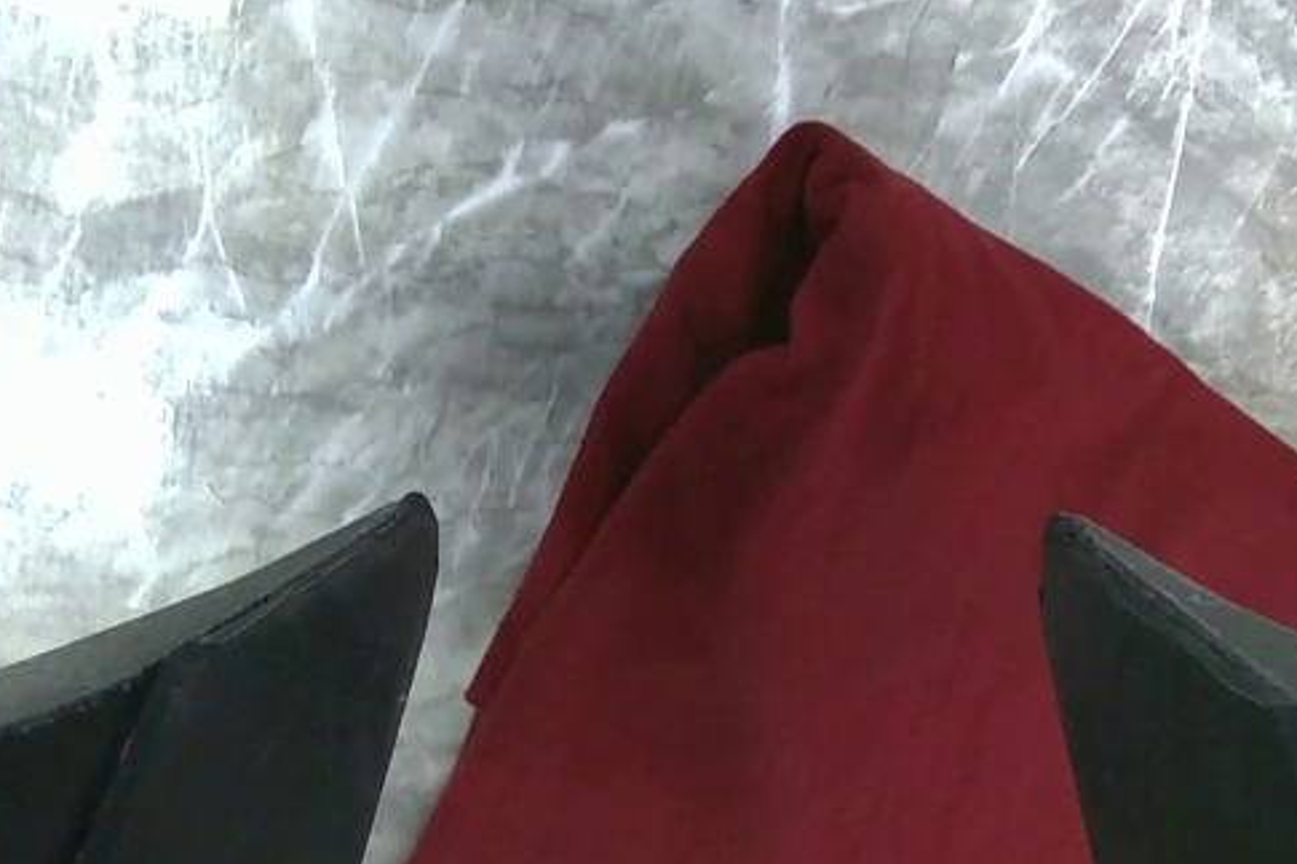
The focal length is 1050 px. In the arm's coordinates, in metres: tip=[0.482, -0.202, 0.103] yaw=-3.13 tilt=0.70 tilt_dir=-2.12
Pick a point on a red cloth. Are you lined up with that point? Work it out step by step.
Red cloth: at (760, 803)
Where the gripper would land if it went straight down: (599, 388)
Offset right in the image ≈ 0.033 m
Offset up in the image ≈ -0.105 m
Image right, in the arm's axes = (cos(yaw), sin(yaw)) = (cos(-3.13), sin(-3.13)) = (-1.000, -0.012)
Image up, in the arm's axes = (-sin(yaw), cos(yaw)) = (0.012, -1.000)
Move = offset right × image right + offset up × image up = 0.033 × (-1.000, -0.012) + (-0.105) × (0.012, -1.000) = (-0.034, 0.105) m
Target = tip + move = (0.482, -0.202) + (-0.034, 0.105) = (0.448, -0.097) m
Distance to move = √((-0.034)² + 0.105²) = 0.110 m
Lined up (within 0.02 m)? 0.110 ≥ 0.02, so no
